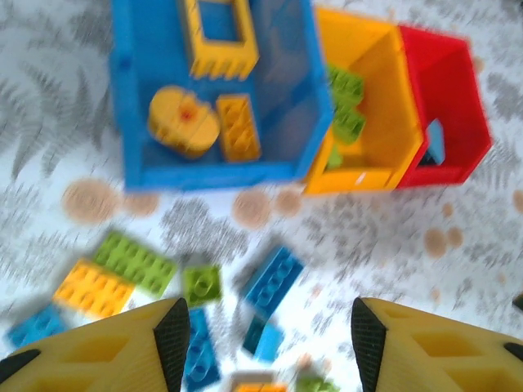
Toward the yellow bin @ <362, 45> in the image: is the orange brick @ <91, 290> moved up or down?
[A] down [B] up
-> B
Right or left? Which way must the orange brick @ <91, 290> be moved for it to appear horizontally centred in the photo?
[A] left [B] right
-> B
Are the parallel jaws to the right of the yellow bin @ <362, 45>?
[A] No [B] Yes
-> A
Tell me if the blue brick @ <267, 287> is up or down from the yellow bin @ <362, 45> in this photo.
[A] up [B] down
-> B
The yellow bin @ <362, 45> is the goal; which way does the orange brick @ <91, 290> move relative to the camera: farther or closer?
[A] farther [B] closer
-> A
State whether the blue brick @ <267, 287> lies to the right or left of the yellow bin @ <362, 45> as seen in the image.
[A] left [B] right
-> A
